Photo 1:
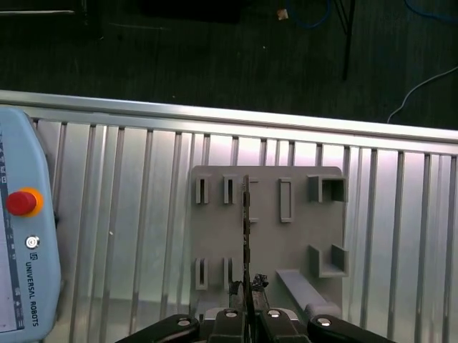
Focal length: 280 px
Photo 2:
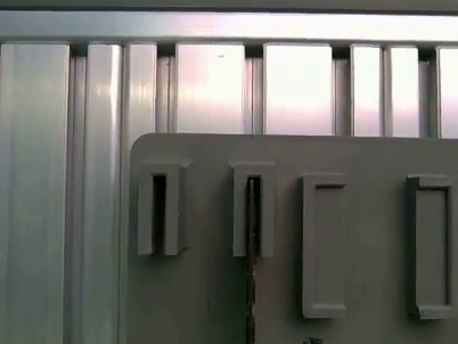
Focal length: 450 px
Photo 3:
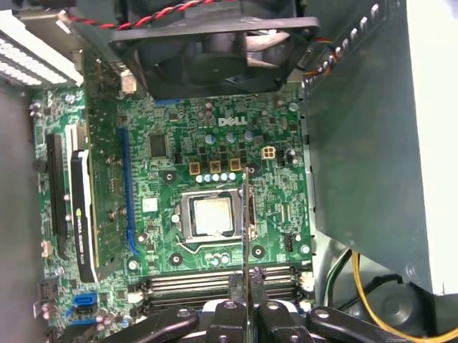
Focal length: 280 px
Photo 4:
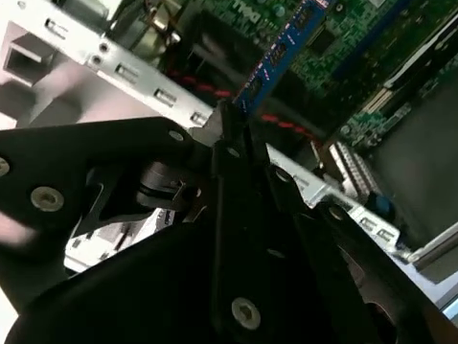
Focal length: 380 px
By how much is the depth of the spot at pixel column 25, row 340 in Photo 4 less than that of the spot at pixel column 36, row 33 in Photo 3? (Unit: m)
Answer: 0.11 m
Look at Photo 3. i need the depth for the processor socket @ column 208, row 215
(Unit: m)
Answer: 0.25 m
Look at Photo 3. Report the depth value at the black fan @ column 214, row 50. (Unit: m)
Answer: 0.15 m
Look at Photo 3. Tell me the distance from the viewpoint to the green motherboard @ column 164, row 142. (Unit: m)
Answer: 0.26 m
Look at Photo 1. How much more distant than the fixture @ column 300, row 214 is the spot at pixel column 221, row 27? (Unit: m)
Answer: 0.84 m
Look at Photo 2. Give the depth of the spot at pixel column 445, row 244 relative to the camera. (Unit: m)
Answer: 0.18 m
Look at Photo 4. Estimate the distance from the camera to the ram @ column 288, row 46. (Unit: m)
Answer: 0.15 m
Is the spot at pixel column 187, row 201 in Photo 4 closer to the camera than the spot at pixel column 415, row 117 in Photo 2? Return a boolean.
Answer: true
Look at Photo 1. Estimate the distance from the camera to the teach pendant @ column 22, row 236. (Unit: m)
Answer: 0.35 m
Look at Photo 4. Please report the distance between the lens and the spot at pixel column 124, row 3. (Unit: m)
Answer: 0.19 m
